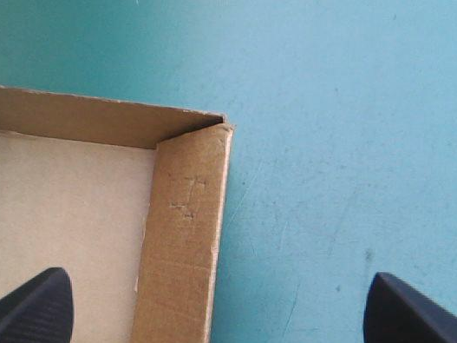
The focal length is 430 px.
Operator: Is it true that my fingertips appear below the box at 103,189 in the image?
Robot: yes
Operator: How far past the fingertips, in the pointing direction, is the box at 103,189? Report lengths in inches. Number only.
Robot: 9.1
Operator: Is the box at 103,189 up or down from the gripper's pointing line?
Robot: down
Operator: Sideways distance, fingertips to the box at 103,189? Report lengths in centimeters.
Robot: left by 9.4
